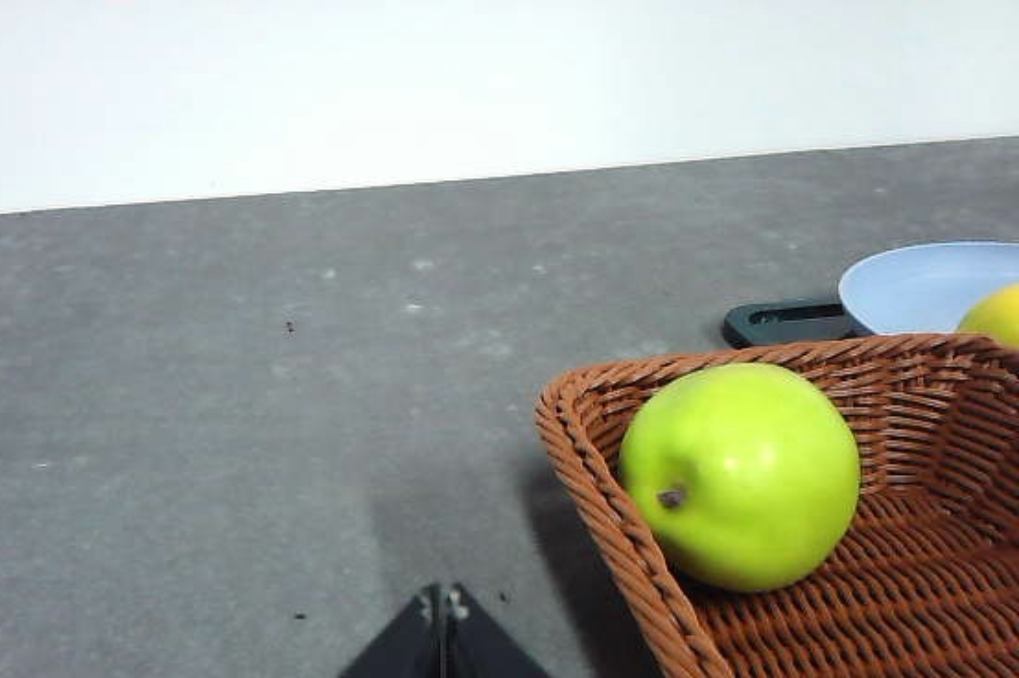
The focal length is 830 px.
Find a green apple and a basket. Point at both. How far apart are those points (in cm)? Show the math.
Green apple: pixel (737, 461), depth ≈ 24.5 cm
Basket: pixel (878, 664), depth ≈ 26.0 cm
Offset across the image ≈ 7.9 cm
Depth offset = 26.0 − 24.5 = 1.5 cm
Distance = √(offset across the image² + depth offset²) = √(7.9² + 1.5²) = 8.0 cm
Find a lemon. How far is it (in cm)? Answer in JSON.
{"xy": [992, 317], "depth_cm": 37.3}
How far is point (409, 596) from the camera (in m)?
0.309
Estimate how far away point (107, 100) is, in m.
0.672
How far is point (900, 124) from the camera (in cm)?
81.5
